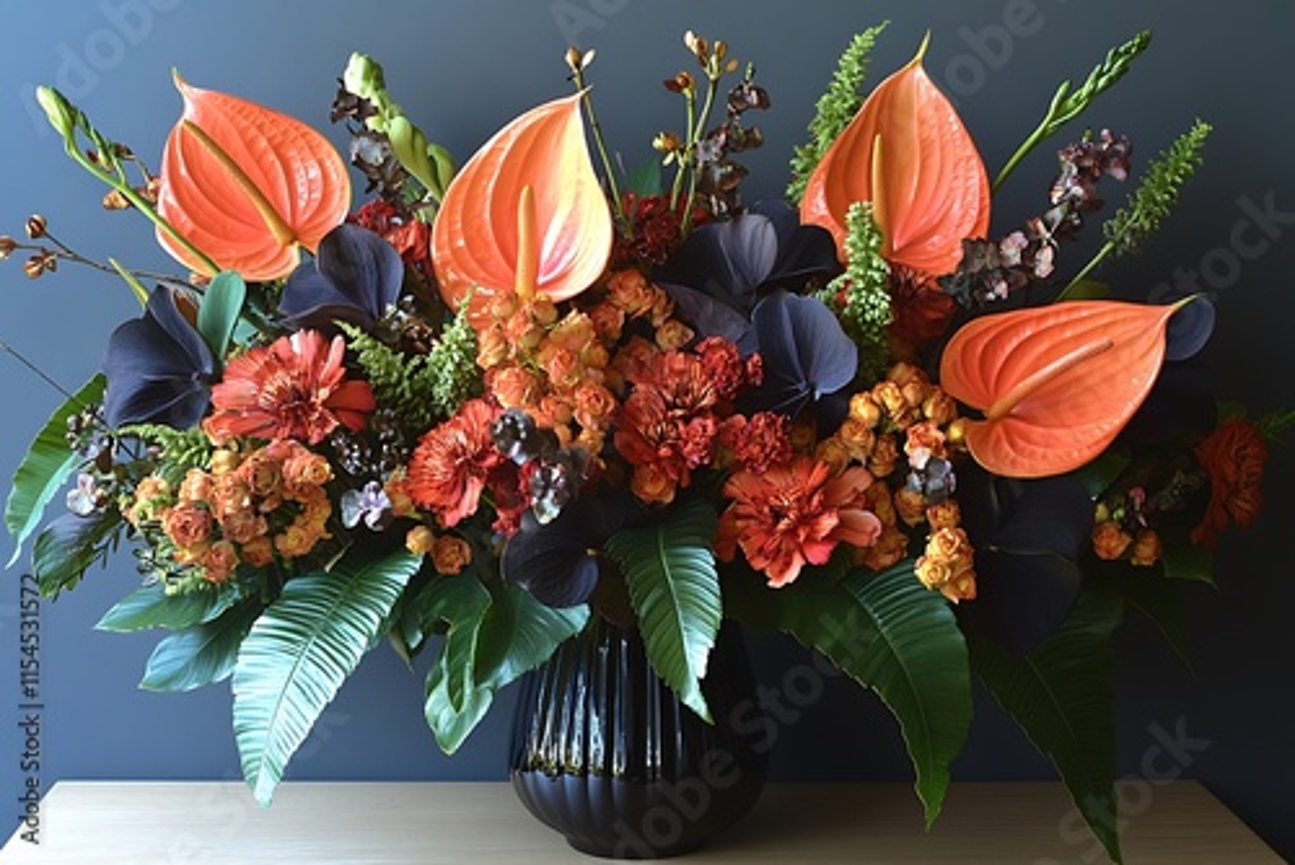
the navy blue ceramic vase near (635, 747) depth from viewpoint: 1627 mm
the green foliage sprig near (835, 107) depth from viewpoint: 1706 mm
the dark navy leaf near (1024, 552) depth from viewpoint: 1519 mm
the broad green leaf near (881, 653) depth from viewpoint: 1489 mm
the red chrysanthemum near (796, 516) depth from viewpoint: 1495 mm
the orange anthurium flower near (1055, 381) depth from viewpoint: 1528 mm
